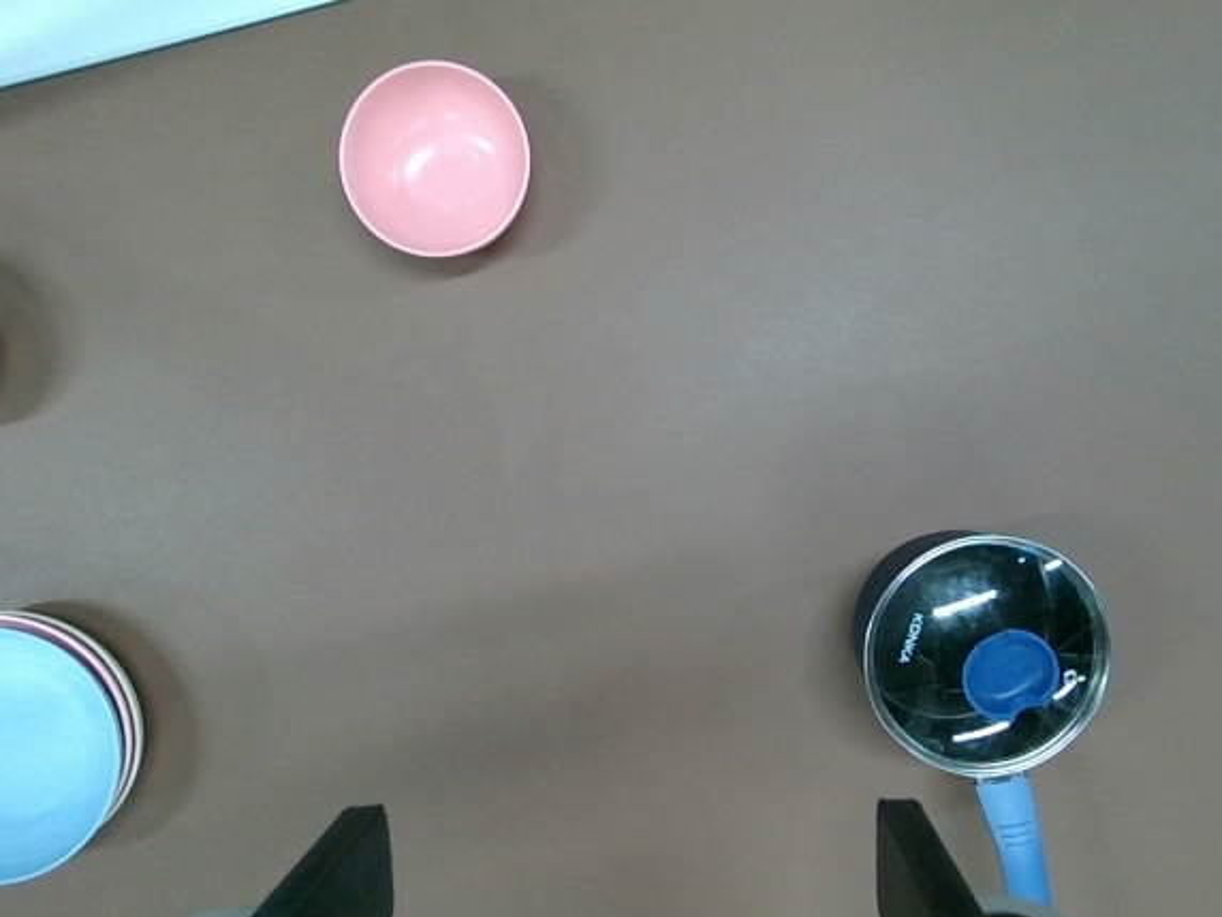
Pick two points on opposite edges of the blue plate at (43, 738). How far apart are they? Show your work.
Physical size ≈ 16.1 cm
Opposite edges: (61, 648), (61, 862)
Size in pixels = 862 - 648 = 214 px
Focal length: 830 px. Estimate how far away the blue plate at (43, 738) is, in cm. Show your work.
Distance = focal length * physical size / size in pixels = 830 * 16.1 / 214 = 62.4 cm
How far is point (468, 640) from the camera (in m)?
0.667
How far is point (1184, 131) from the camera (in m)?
0.614
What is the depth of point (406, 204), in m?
0.629
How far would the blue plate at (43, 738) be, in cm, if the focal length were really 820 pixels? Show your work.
Distance = focal length * physical size / size in pixels = 820 * 16.1 / 214 = 61.7 cm
